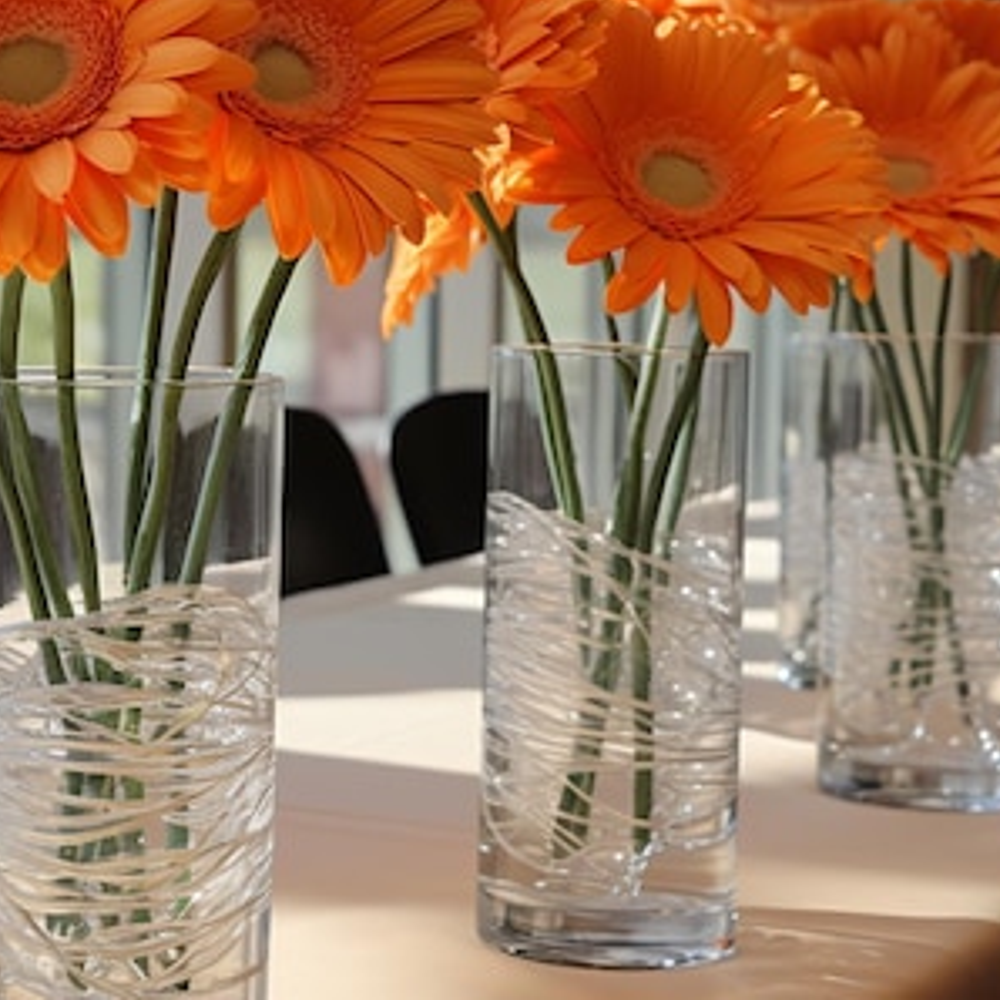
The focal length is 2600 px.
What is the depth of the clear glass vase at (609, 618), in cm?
103.1
